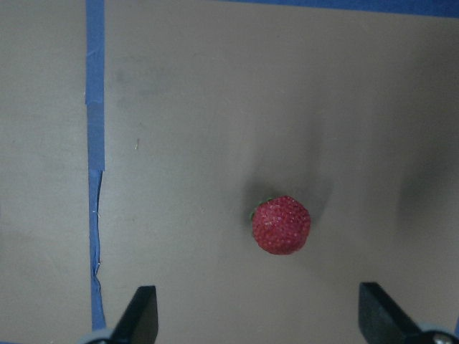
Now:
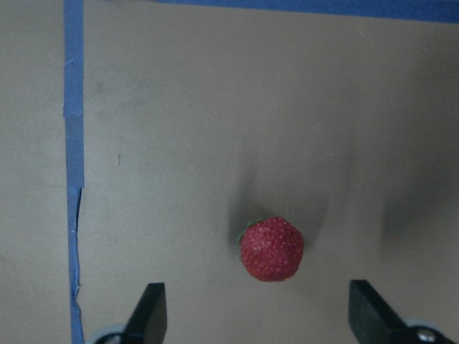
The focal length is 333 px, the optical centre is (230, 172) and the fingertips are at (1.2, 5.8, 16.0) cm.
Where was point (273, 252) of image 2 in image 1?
[284, 226]
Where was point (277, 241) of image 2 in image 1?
[287, 217]
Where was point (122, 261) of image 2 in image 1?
[140, 239]
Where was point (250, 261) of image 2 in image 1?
[262, 235]
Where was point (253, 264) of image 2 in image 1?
[265, 237]
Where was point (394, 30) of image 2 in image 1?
[393, 24]
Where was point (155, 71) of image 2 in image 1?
[172, 61]
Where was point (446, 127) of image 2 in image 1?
[444, 114]
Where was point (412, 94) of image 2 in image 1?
[411, 83]
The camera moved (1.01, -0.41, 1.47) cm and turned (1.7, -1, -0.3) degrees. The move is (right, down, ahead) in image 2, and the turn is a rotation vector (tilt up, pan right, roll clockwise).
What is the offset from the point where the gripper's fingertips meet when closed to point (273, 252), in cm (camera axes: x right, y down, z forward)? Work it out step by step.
Same point in image 1: (284, 226)
Lens distortion: small
Without the rotation = (284, 226) rotated by (-1.7, 1, 0.3) degrees = (290, 237)
Shift in x = 290 - 273 = 17 px
Pixels from centre = 290 - 230 = 60 px
Depth = (focal length * move right - pixels from centre * move ahead) / shift = (333 * 1.01 - 60 * 1.47) / 17 = (336.33 - 88.2) / 17 = 248.13 / 17 = 14.6 cm
Right of the camera = (x - centre x) * depth / focal length = (273 - 230) * 14.6 / 333 = 1.9 cm
Down from the camera = (y - centre y) * depth / focal length = (252 - 172) * 14.6 / 333 = 3.5 cm
From the fingertips = (right, down, depth) - fingertips = (1.9, 3.5, 14.6) - (1.2, 5.8, 16.0) = (0.7, -2.3, -1.4) cm
Between the fingers? no
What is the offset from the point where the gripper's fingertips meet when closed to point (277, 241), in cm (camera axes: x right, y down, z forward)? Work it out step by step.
Same point in image 1: (287, 217)
Lens distortion: small
Without the rotation = (287, 217) rotated by (-1.7, 1, 0.3) degrees = (293, 228)
Shift in x = 293 - 277 = 16 px
Pixels from centre = 293 - 230 = 63 px
Depth = (focal length * move right - pixels from centre * move ahead) / shift = (333 * 1.01 - 63 * 1.47) / 16 = (336.33 - 92.61) / 16 = 243.72 / 16 = 15.2 cm
Right of the camera = (x - centre x) * depth / focal length = (277 - 230) * 15.2 / 333 = 2.1 cm
Down from the camera = (y - centre y) * depth / focal length = (241 - 172) * 15.2 / 333 = 3.1 cm
From the fingertips = (right, down, depth) - fingertips = (2.1, 3.1, 15.2) - (1.2, 5.8, 16.0) = (0.9, -2.7, -0.8) cm
Between the fingers? no
